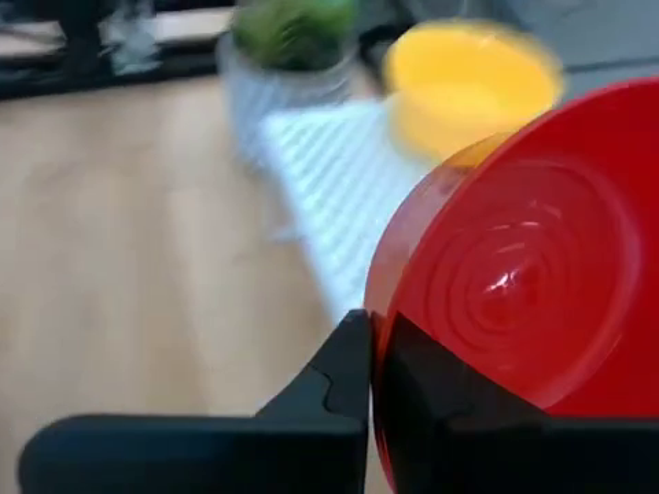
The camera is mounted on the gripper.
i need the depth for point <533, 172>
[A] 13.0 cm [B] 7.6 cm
A

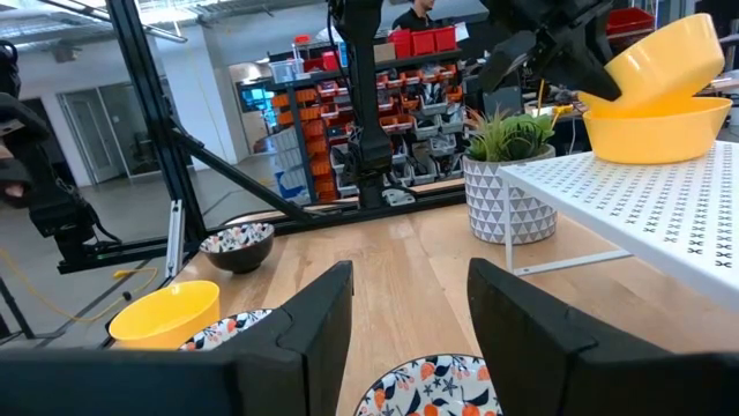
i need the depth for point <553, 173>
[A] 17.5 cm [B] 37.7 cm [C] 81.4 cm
B

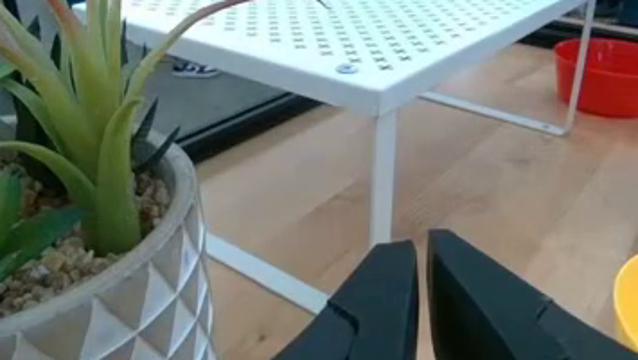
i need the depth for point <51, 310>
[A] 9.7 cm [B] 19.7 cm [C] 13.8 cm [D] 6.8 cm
C

